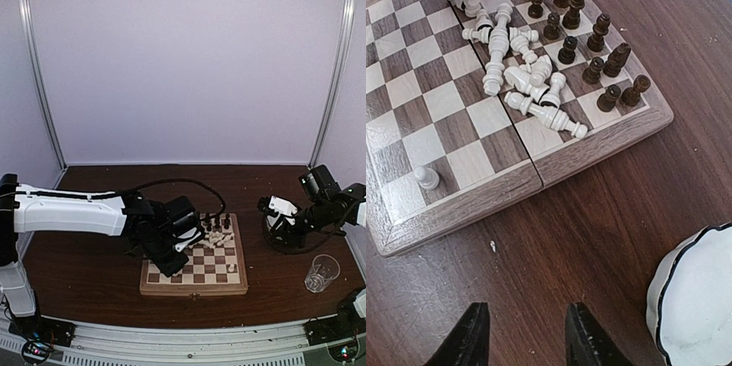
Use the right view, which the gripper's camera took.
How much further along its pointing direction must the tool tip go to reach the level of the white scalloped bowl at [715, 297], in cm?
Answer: 7.3cm.
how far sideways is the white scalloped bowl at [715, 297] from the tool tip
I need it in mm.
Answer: 190mm right.
